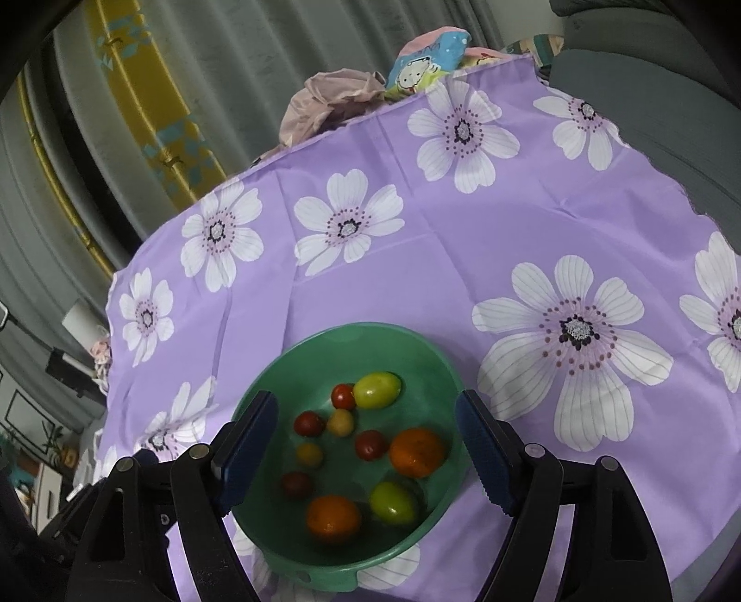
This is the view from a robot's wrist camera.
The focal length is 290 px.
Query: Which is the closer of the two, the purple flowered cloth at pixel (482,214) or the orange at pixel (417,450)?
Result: The orange is closer.
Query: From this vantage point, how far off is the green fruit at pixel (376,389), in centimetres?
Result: It's about 25.5cm away.
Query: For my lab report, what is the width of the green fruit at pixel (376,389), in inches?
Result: 1.8in, roughly.
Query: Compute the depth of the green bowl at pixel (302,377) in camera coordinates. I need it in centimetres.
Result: 27.3cm, roughly.
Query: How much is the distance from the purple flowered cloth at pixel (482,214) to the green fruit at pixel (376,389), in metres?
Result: Straight line: 0.369m.
